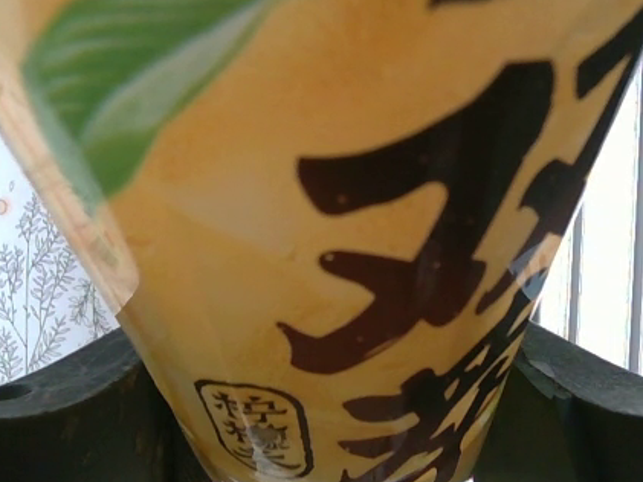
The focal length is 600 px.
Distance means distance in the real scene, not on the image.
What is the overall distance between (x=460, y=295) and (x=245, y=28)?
3.5cm

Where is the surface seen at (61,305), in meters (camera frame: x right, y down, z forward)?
(-0.152, 0.038, 0.356)

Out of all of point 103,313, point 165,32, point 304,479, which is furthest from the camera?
point 103,313

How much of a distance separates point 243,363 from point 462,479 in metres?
0.057

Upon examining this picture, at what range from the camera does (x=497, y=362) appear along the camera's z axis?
7.9 centimetres

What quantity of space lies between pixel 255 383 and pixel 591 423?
1.48 inches

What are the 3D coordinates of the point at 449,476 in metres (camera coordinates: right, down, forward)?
(0.021, 0.038, 0.098)

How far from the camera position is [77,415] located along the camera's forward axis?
0.219ft

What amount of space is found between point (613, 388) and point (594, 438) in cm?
1.4

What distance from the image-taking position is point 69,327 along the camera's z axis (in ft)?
1.165

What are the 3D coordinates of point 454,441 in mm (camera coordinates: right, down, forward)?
(19, 29, 89)

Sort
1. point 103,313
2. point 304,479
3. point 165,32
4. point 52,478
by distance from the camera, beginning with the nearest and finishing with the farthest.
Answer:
point 165,32, point 52,478, point 304,479, point 103,313

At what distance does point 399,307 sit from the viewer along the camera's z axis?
61 millimetres

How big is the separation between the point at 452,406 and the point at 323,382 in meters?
0.021

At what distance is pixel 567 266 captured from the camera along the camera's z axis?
0.976 feet

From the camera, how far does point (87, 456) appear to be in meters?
0.070

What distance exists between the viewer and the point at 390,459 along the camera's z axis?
84mm

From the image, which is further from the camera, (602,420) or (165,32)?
(602,420)

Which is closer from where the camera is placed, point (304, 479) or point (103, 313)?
point (304, 479)

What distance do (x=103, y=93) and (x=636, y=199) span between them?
29.9 cm

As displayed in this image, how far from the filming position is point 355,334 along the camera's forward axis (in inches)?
2.47

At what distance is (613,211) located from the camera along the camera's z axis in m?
0.292

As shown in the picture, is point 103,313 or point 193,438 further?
point 103,313
